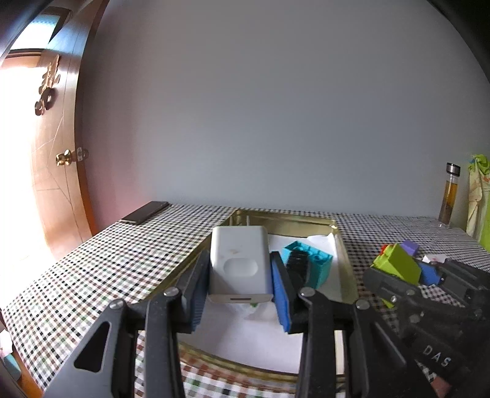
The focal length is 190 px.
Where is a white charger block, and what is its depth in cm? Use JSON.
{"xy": [240, 277], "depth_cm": 9.9}
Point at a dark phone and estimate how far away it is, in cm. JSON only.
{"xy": [145, 212], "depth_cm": 47.3}
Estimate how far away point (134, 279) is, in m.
0.23
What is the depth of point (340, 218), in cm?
44.2
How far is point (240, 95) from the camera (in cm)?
44.3
